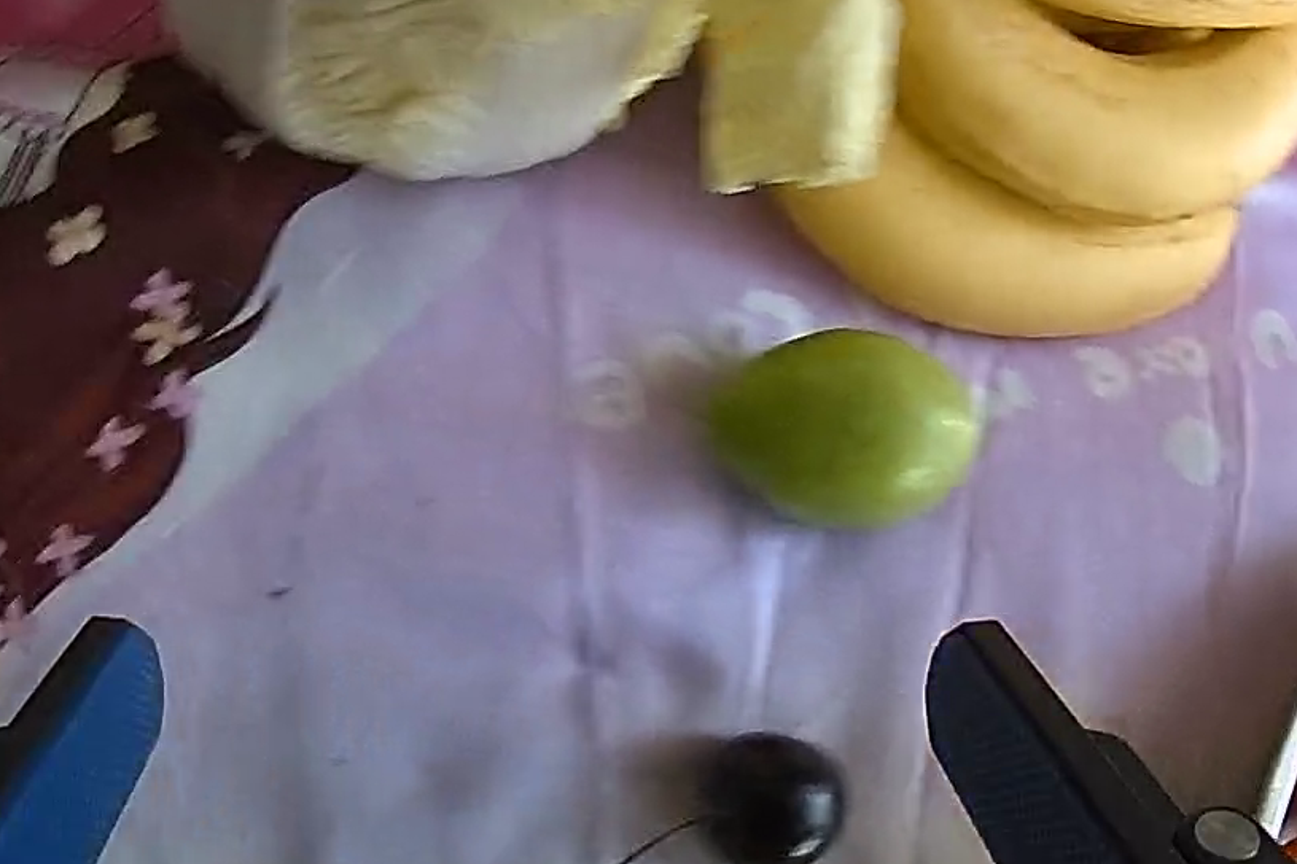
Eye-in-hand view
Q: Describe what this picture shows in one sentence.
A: Two gripper fingers reach over a patterned cloth holding a green oval fruit, a dark round cherry-like fruit, a bunch of bananas and some pale yellow and white objects.
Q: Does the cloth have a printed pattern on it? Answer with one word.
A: Yes
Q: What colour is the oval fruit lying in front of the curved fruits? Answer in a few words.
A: Green
Q: How wide must the gripper open to fit around the small green fruit at x=842, y=428? Reply in plain English.
A: The physical width of the small green fruit at x=842, y=428 comes out to 3.7 centimetres.
